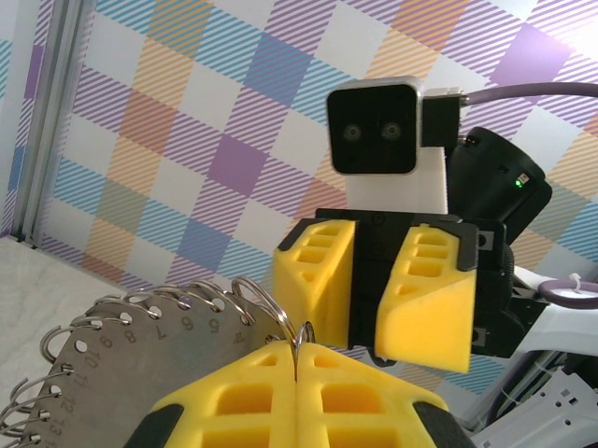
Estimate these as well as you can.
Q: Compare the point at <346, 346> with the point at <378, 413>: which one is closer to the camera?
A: The point at <378, 413>
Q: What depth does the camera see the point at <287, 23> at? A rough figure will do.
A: 57 centimeters
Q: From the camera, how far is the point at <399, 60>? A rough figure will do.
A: 58 centimeters
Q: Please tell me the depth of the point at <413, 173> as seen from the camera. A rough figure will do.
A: 18 centimeters
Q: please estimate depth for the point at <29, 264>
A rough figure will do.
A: 64 centimeters
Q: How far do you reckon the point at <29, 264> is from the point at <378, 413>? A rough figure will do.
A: 75 centimeters
